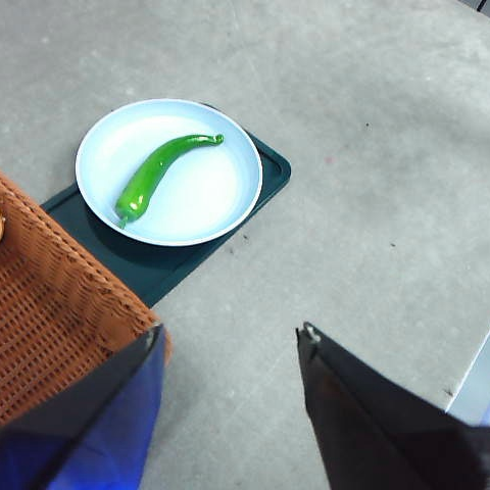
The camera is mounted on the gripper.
1. Does dragging the basket at (54,313) rightward take it away from the middle of the image?
No.
2. Is the tray at (151,270) closer to the right or left edge of the photo?
Left.
